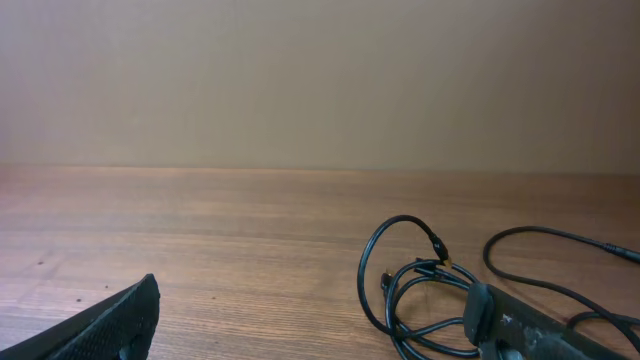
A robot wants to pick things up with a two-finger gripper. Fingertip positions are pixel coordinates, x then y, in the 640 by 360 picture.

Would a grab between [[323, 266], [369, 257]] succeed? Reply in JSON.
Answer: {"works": false, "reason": "finger_hits_object"}

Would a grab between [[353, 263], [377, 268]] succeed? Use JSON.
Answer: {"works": true}

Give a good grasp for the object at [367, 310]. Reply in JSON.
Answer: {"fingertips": [[349, 272], [375, 276]]}

